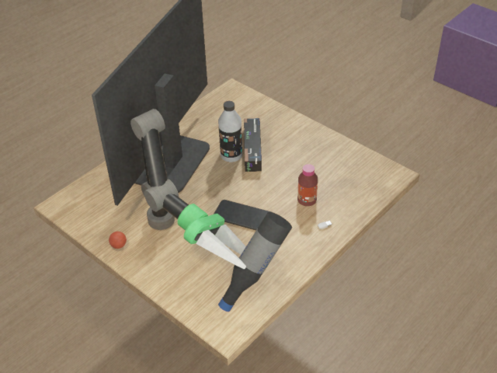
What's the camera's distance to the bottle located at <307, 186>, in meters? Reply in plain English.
Approximately 1.78 m.

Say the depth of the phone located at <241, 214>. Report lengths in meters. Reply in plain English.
Estimated at 1.81 m.

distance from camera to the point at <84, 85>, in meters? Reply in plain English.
About 3.38 m.

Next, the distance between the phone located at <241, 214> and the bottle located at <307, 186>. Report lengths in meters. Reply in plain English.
Around 0.18 m.

